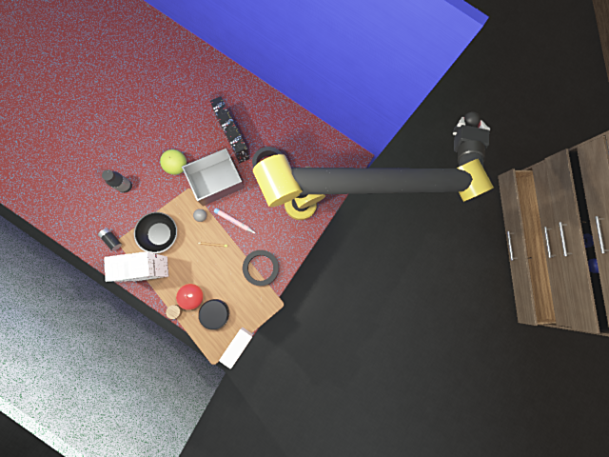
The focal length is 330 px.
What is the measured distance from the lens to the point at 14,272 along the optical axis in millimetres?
1201

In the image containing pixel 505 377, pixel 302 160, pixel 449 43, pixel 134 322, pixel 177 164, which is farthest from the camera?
pixel 505 377

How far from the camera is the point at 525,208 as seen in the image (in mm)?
1889

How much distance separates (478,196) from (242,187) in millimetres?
1471

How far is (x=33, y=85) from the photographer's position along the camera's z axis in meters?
1.039

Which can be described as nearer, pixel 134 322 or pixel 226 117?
pixel 226 117

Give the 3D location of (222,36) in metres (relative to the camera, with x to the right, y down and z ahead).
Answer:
(-0.254, -0.592, 1.022)

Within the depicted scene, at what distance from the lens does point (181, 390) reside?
117.4 centimetres

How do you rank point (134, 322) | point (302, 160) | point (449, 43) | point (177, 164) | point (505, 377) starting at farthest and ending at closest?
point (505, 377)
point (134, 322)
point (302, 160)
point (177, 164)
point (449, 43)

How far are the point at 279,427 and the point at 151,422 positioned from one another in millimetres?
883

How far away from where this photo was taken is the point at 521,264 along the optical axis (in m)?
1.742

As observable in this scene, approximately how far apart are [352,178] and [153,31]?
0.903m

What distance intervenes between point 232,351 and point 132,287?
0.352 meters

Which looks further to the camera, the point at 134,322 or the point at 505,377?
the point at 505,377

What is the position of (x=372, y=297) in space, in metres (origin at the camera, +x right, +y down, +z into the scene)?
(0.360, 0.365, 1.751)

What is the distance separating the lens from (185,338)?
1.643 metres

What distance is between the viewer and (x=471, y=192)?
2.688 feet

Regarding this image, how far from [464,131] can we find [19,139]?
1310mm

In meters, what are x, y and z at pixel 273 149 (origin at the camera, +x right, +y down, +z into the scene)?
(-0.095, -0.245, 1.021)

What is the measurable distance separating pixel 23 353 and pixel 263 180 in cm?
76.8

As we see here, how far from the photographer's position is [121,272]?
82.0 centimetres

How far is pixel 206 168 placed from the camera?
1039 millimetres

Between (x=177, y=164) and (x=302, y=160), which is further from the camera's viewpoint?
(x=302, y=160)
